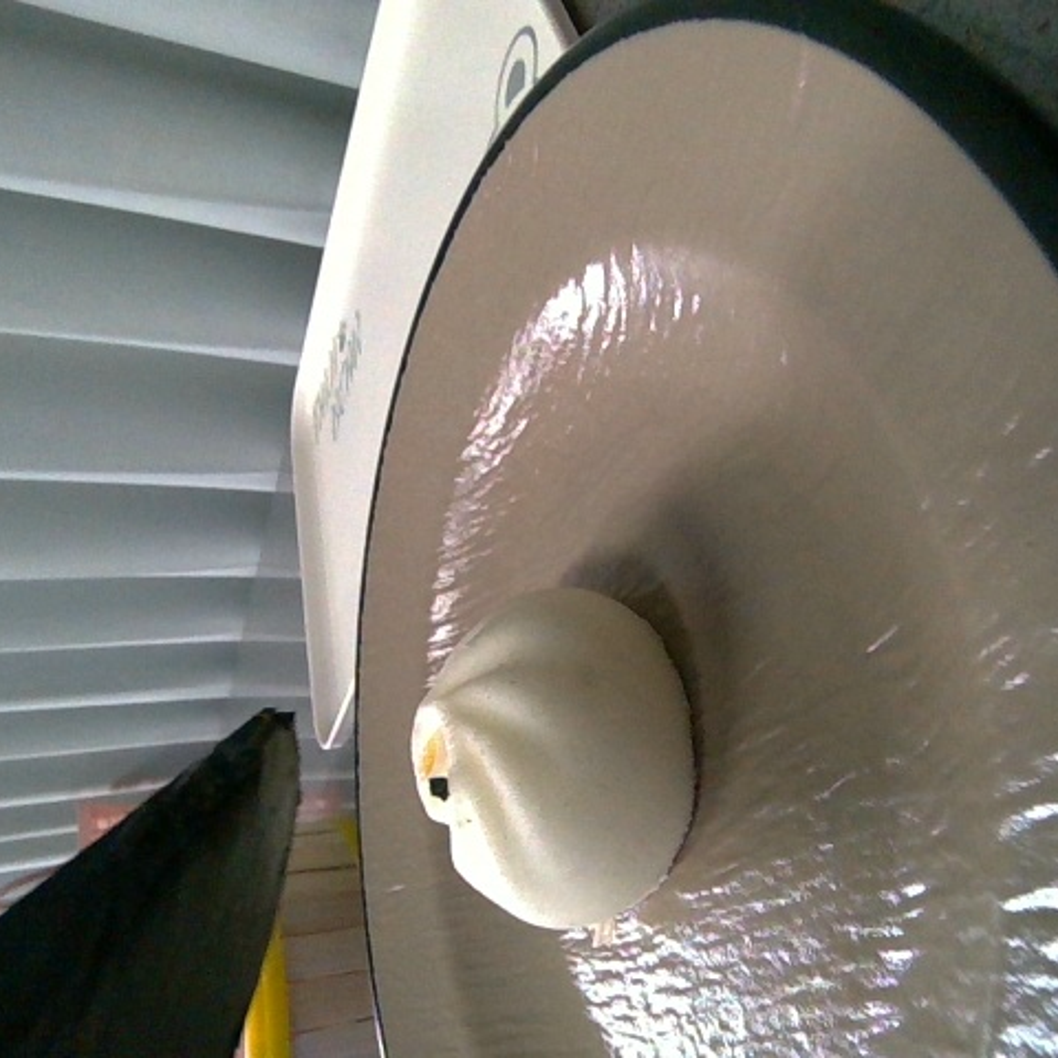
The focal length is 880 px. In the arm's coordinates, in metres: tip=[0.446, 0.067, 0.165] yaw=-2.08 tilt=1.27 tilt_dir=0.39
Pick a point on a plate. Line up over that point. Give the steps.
Plate: at (785, 353)
Going straight down, the gripper lands at: (828, 729)
Offset right in the picture ≈ 0.003 m
Offset up in the picture ≈ 0.048 m
Picture right, in the arm's axes = (cos(yaw), sin(yaw)) = (cos(-2.08), sin(-2.08)) = (-0.487, -0.873)
Picture up, in the arm's axes = (-sin(yaw), cos(yaw)) = (0.873, -0.487)
Move = offset right × picture right + offset up × picture up = 0.003 × (-0.487, -0.873) + 0.048 × (0.873, -0.487) = (0.040, -0.026) m
New position = tip + move = (0.446, 0.067) + (0.040, -0.026) = (0.486, 0.041) m
Length of the move = √(0.040² + (-0.026)²) = 0.048 m
Lined up before moving (within 0.02 m)? 0.048 ≥ 0.02, so no
